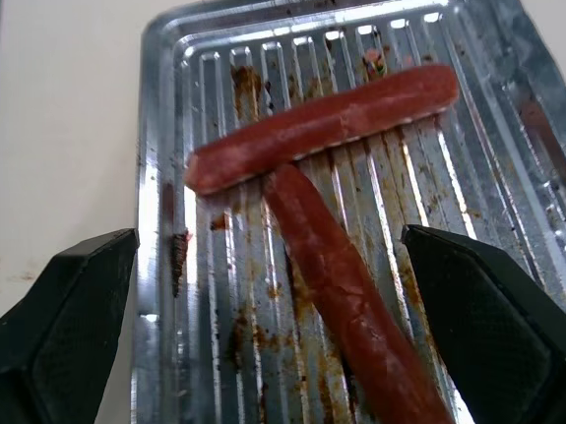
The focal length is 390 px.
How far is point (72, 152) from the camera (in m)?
0.159
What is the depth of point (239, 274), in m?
0.131
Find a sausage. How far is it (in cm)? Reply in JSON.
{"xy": [344, 290], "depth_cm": 11.4}
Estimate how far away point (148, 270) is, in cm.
12.5
